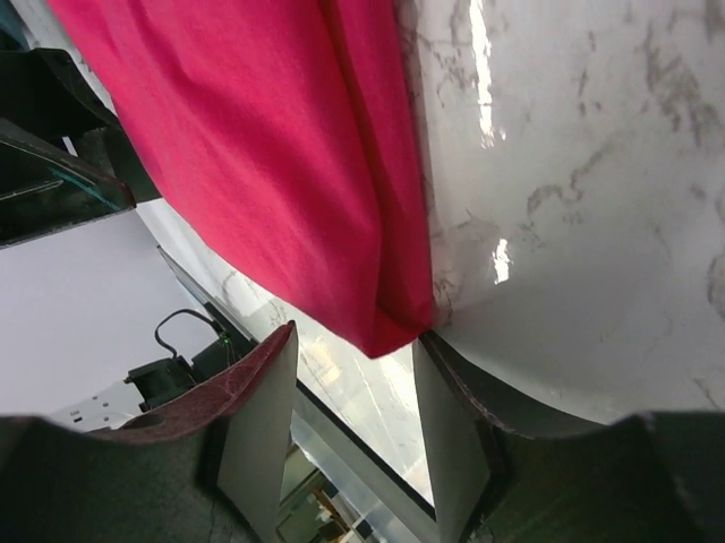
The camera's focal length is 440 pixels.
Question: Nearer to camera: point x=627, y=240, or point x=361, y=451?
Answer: point x=627, y=240

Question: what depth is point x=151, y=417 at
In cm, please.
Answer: 7.4

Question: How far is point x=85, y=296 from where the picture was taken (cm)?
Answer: 74.8

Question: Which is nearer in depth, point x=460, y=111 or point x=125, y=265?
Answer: point x=460, y=111

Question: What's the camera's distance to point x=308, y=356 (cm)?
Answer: 33.7

